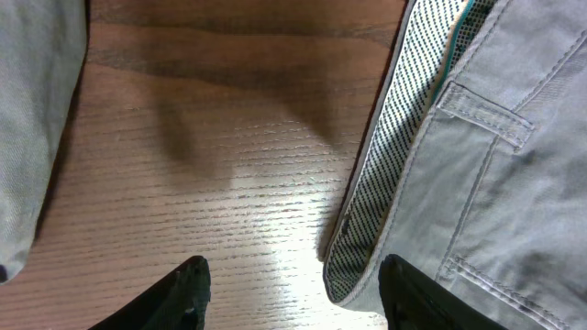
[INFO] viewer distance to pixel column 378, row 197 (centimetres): 13.4
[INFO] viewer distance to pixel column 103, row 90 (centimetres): 11.1
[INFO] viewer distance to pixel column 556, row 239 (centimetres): 15.1
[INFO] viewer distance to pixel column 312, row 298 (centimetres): 15.3
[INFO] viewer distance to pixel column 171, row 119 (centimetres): 11.7
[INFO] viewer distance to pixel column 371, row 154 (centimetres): 12.9
